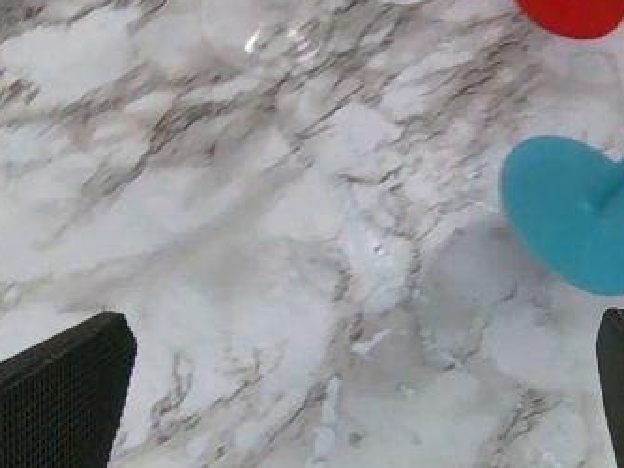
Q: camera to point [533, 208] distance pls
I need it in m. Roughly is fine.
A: 0.30 m
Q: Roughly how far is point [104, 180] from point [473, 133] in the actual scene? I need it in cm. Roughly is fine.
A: 17 cm
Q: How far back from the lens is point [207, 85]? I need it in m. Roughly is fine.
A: 0.38 m
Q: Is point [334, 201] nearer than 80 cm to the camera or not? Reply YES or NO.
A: YES
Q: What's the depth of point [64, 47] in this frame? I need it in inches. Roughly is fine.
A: 15 in
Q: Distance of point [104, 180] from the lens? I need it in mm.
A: 360 mm
